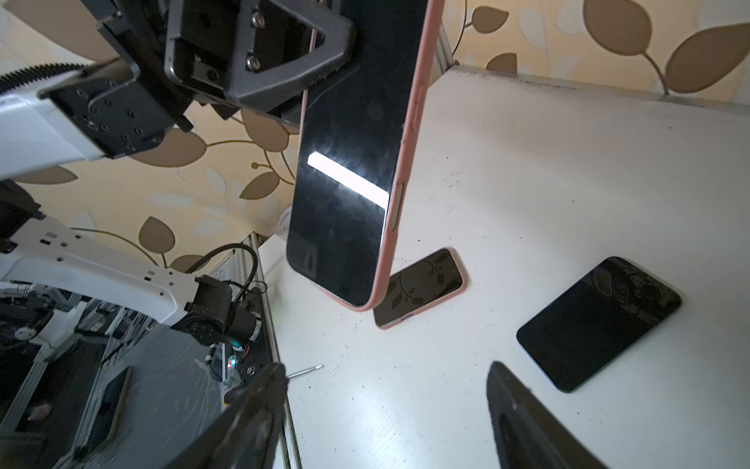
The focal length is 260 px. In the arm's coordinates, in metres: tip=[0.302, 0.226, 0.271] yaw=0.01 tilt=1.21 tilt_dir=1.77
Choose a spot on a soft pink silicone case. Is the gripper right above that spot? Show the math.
Soft pink silicone case: at (420, 80)
Where the gripper would land: (491, 434)
Gap right in the picture ≈ 0.040 m (as if seen from straight overhead; perspective puts the point's pixel left of the landing spot)
Gap up in the picture ≈ 0.094 m
Picture right, in the arm's axes = (cos(yaw), sin(yaw)) = (cos(0.01), sin(0.01)) = (1.000, 0.010)
Picture up, in the arm's axes = (-sin(yaw), cos(yaw)) = (-0.010, 1.000)
Move = gap right × picture right + gap up × picture up = 0.040 × (1.000, 0.010) + 0.094 × (-0.010, 1.000) = (0.039, 0.094) m
Goal = tip + move = (0.302, 0.226) + (0.039, 0.094) = (0.341, 0.320) m
Distance to move = √(0.039² + 0.094²) = 0.102 m
Lined up (within 0.02 m)? 0.102 ≥ 0.02, so no
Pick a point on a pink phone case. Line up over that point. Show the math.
Pink phone case: at (459, 266)
Where the gripper would land: (491, 434)
Gap right in the picture ≈ 0.004 m
Gap up in the picture ≈ 0.192 m
Picture right, in the arm's axes = (cos(yaw), sin(yaw)) = (cos(0.01), sin(0.01)) = (1.000, 0.010)
Picture up, in the arm's axes = (-sin(yaw), cos(yaw)) = (-0.010, 1.000)
Move = gap right × picture right + gap up × picture up = 0.004 × (1.000, 0.010) + 0.192 × (-0.010, 1.000) = (0.002, 0.192) m
Goal = tip + move = (0.302, 0.226) + (0.002, 0.192) = (0.304, 0.418) m
Distance to move = √(0.002² + 0.192²) = 0.192 m
Lined up before moving (within 0.02 m)? 0.192 ≥ 0.02, so no
